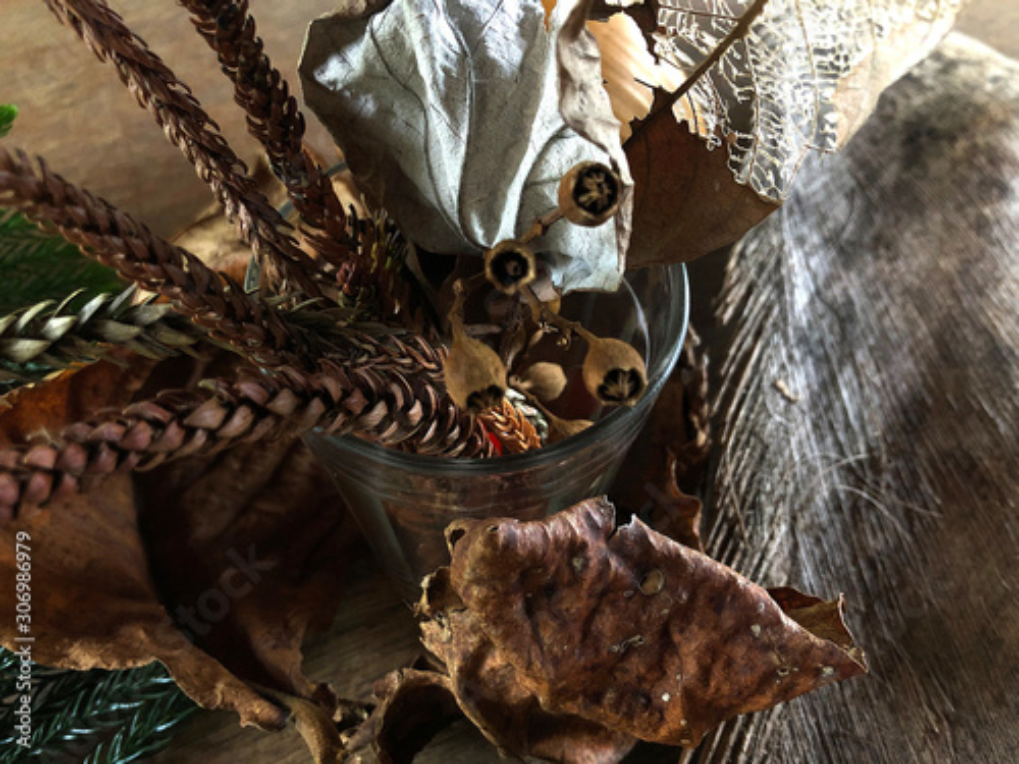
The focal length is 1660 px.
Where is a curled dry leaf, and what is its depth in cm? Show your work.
Position in the image: (622, 626)
Edges: (426, 593), (863, 671)
Apparent span = sqrt((863 - 426)^2 + (671 - 593)^2) = 444 px
Physical span ≈ 9.1 cm
Depth = focal length * physical span / apparent span = 1660 * 9.1 / 444 = 34.0 cm
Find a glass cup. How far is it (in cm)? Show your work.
Position in the image: (526, 477)
Edges: (371, 542), (685, 322)
Apparent span = sqrt((685 - 371)^2 + (542 - 322)^2) = 383 px
Physical span ≈ 8.5 cm
Depth = focal length * physical span / apparent span = 1660 * 8.5 / 383 = 36.8 cm
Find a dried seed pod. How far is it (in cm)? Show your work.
Position in the image: (473, 373)
Edges: (459, 329), (486, 408)
Apparent span = sqrt((486 - 459)^2 + (408 - 329)^2) = 83 px
Physical span ≈ 1.4 cm
Depth = focal length * physical span / apparent span = 1660 * 1.4 / 83 = 28.0 cm
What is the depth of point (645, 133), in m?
0.324
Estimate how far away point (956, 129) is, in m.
0.466
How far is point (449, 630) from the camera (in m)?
0.348
